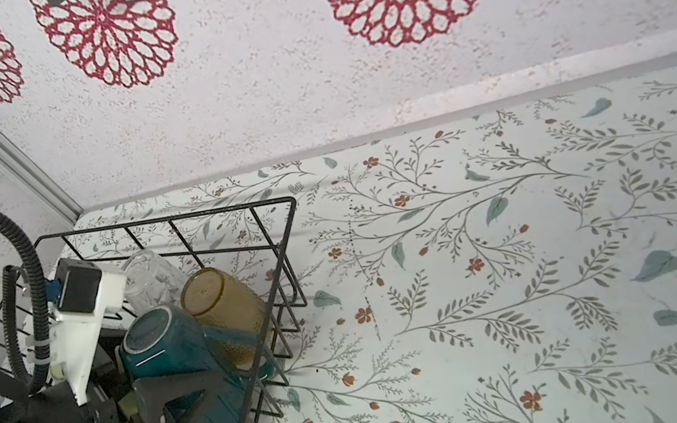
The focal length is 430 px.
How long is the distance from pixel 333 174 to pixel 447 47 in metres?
0.185

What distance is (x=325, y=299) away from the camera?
0.467 metres

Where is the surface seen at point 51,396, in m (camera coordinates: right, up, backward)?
(-0.194, -0.120, -0.255)

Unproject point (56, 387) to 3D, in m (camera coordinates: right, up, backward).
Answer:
(-0.195, -0.116, -0.261)

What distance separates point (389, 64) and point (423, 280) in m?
0.258

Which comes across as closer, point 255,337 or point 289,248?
point 255,337

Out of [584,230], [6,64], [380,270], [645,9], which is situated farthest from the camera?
[6,64]

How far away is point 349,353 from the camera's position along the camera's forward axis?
0.423 metres

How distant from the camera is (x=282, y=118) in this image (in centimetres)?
62.6

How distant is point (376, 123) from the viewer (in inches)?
24.24

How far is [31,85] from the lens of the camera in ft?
1.960

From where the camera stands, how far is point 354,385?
40.3cm

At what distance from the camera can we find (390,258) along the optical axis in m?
0.470

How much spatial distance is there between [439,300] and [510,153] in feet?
0.555

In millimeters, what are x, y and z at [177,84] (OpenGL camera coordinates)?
(-233, 175, -590)

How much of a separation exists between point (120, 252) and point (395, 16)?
1.702 ft

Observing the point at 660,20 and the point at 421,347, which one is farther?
the point at 660,20

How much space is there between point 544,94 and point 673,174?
144 millimetres

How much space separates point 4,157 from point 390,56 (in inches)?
27.69

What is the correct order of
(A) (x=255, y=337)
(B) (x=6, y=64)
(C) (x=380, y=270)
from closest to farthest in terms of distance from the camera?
(A) (x=255, y=337), (C) (x=380, y=270), (B) (x=6, y=64)

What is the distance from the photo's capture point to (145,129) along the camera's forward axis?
2.148 ft

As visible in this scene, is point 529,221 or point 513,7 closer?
point 529,221

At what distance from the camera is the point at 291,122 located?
63.1cm
